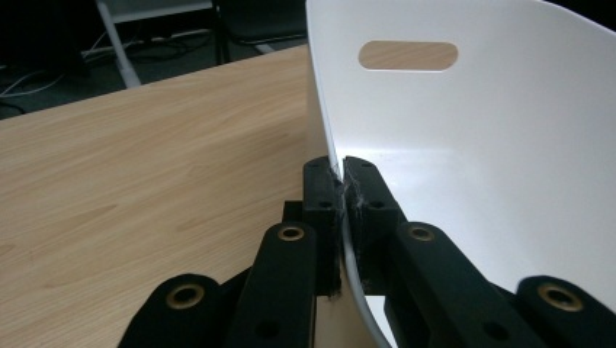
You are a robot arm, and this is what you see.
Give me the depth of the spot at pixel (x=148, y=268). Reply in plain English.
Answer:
The camera is 0.227 metres from the spot at pixel (x=148, y=268).
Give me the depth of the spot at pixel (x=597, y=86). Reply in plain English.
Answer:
The camera is 0.201 metres from the spot at pixel (x=597, y=86).
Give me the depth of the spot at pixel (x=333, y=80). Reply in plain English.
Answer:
The camera is 0.261 metres from the spot at pixel (x=333, y=80).
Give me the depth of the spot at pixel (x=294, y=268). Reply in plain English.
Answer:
The camera is 0.062 metres from the spot at pixel (x=294, y=268).
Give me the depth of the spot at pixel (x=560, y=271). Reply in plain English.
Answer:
The camera is 0.217 metres from the spot at pixel (x=560, y=271).
